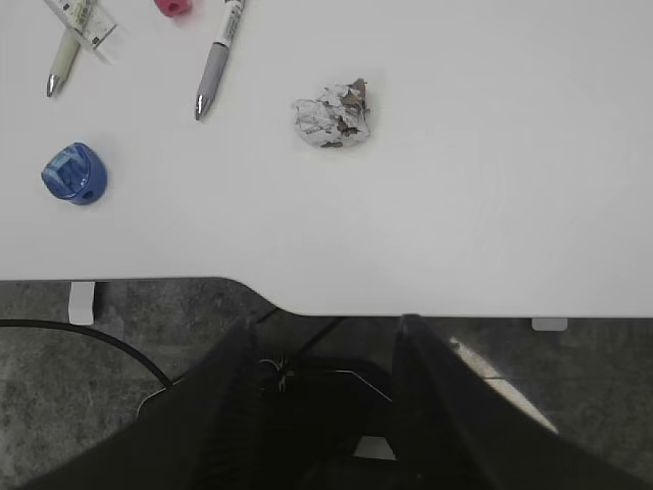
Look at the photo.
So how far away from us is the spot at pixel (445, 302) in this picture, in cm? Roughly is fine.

29 centimeters

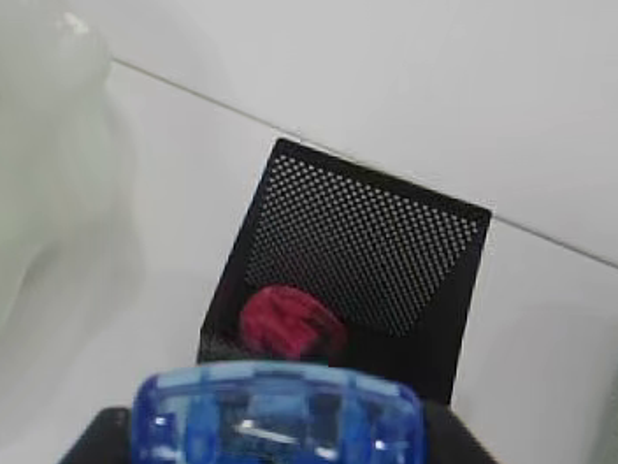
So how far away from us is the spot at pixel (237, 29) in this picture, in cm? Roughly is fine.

44 centimeters

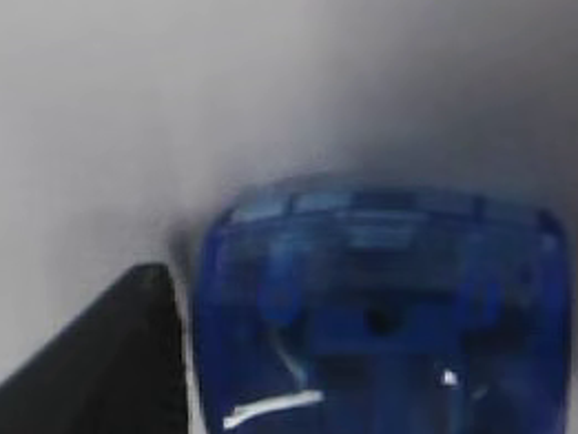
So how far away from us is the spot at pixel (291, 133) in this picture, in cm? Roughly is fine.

11 centimeters

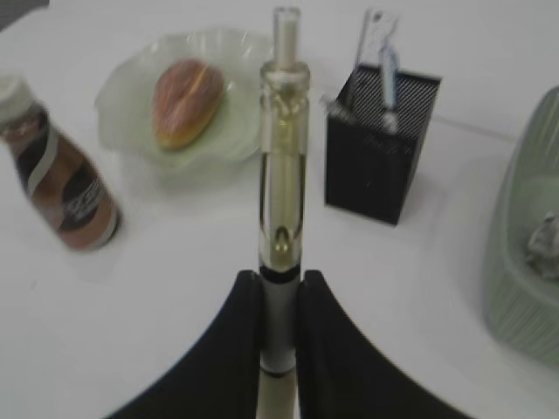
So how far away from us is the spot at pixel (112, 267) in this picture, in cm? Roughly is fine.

40 centimeters

